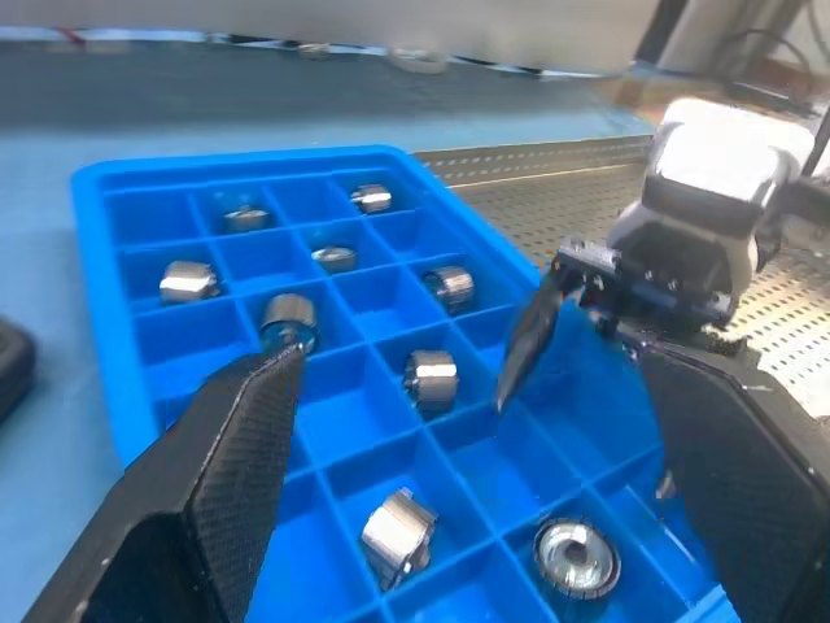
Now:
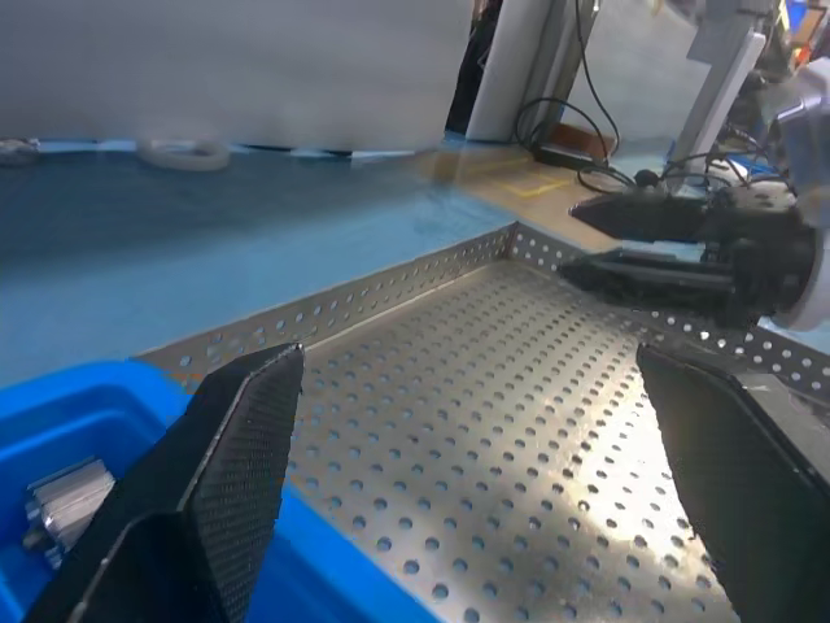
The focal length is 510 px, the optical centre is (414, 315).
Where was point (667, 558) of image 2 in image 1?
hidden
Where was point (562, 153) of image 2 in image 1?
[757, 90]
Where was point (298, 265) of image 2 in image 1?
[482, 140]
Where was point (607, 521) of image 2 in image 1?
hidden
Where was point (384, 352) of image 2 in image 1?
[525, 194]
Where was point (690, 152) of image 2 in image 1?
out of view
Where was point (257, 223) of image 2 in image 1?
[459, 112]
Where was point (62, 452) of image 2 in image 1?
[367, 179]
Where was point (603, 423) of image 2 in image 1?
hidden
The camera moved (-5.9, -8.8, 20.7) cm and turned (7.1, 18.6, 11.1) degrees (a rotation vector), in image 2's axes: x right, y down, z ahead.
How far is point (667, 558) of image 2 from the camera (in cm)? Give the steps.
In image 1: hidden, so can't triangulate
Depth by eye ≈ 23.8 cm
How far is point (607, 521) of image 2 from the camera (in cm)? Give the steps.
In image 1: hidden, so can't triangulate
Depth by eye ≈ 25.4 cm
